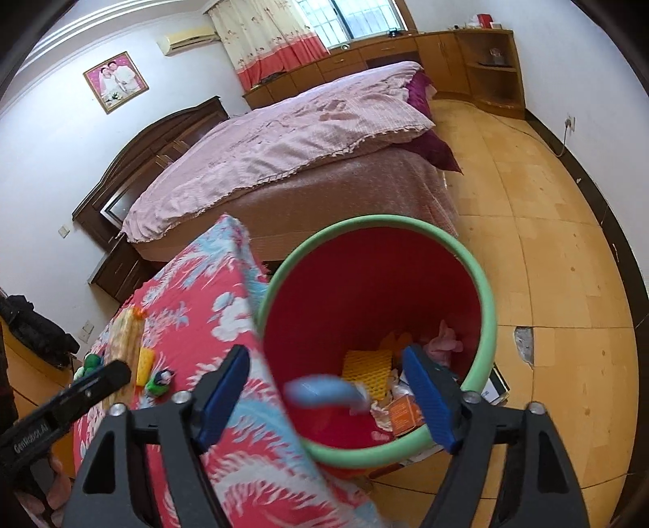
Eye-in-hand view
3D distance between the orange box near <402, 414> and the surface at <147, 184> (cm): 239
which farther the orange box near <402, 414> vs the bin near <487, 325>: orange box
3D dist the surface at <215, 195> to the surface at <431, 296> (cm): 83
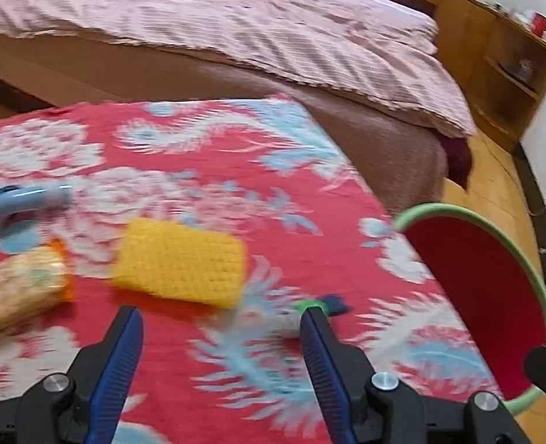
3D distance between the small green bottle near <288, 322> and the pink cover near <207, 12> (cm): 85
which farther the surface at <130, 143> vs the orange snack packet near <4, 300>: surface at <130, 143>
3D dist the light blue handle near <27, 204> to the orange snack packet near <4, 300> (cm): 8
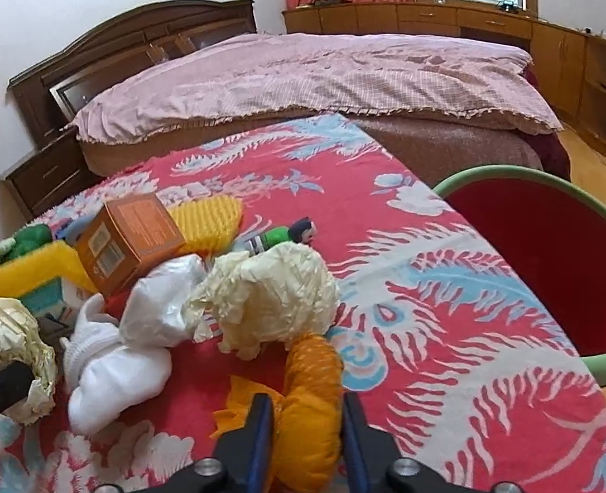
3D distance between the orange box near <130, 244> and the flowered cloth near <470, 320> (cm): 19
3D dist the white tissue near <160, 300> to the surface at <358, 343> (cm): 10
